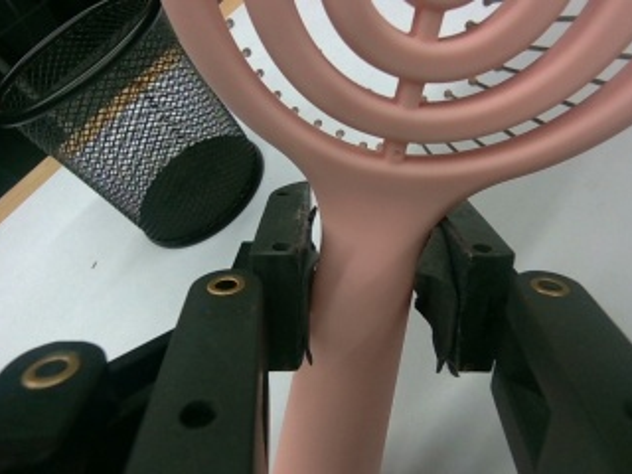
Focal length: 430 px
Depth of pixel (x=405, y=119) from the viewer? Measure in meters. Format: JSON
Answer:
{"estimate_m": 0.074}
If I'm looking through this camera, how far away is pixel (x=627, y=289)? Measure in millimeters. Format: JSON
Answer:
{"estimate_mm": 134}
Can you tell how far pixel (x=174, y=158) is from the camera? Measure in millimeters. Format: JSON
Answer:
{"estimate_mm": 201}
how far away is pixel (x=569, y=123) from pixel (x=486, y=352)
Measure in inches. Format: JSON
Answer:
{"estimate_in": 1.7}
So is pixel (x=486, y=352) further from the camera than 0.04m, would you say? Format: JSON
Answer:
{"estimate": true}
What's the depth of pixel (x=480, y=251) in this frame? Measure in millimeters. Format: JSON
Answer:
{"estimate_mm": 80}
